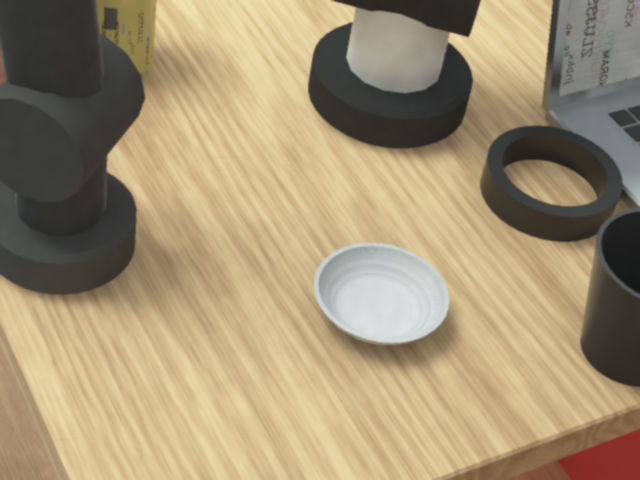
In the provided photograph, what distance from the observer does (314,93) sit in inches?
37.76

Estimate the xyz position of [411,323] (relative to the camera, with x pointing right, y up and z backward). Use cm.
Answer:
(5.8, -5.3, -81.9)

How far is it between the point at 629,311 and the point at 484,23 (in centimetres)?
39.3

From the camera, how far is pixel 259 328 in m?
0.805

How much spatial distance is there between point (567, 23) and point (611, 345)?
27.8 centimetres

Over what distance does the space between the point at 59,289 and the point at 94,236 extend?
0.039 m

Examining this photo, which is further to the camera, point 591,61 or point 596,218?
point 591,61

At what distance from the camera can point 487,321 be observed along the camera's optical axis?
0.836 m

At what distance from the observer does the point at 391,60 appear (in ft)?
3.021

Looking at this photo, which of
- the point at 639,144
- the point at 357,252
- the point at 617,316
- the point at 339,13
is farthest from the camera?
the point at 339,13

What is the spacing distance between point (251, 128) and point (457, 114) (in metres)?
0.151

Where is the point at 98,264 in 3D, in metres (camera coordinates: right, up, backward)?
(-0.135, -0.015, -0.792)

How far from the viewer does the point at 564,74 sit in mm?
980

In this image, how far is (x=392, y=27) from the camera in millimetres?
903

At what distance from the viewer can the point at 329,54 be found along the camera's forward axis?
96.2cm

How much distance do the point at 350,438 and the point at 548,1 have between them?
0.519 m

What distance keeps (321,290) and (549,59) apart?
0.937 ft

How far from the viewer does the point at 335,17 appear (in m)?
1.060

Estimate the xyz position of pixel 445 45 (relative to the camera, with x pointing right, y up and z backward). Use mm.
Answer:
(90, 140, -933)

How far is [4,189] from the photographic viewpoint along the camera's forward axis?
81.3 cm

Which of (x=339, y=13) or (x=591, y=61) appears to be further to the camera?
(x=339, y=13)

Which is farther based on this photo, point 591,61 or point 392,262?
point 591,61

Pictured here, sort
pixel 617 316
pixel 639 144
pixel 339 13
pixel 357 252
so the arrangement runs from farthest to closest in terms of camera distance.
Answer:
pixel 339 13
pixel 639 144
pixel 357 252
pixel 617 316
